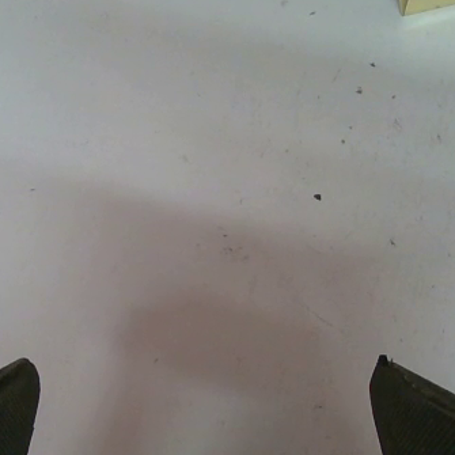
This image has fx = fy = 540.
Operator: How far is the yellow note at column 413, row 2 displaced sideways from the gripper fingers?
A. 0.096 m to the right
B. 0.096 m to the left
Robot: A
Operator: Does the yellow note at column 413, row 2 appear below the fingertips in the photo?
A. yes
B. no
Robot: B
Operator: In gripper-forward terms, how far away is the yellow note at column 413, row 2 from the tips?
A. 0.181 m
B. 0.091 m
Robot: A
